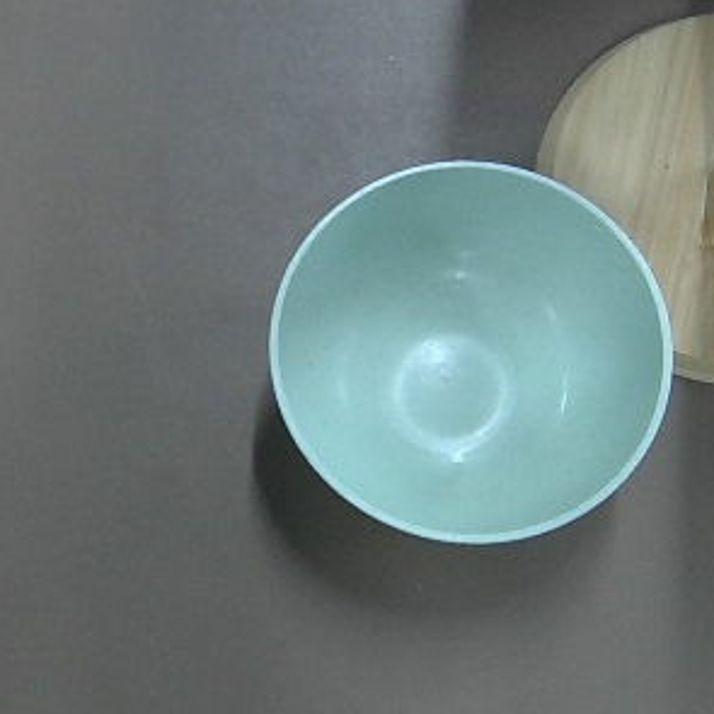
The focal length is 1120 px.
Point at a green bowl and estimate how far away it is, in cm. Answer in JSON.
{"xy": [468, 344], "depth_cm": 42.8}
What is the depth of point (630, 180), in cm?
43.8
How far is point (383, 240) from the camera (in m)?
0.412
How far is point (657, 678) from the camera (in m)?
0.409
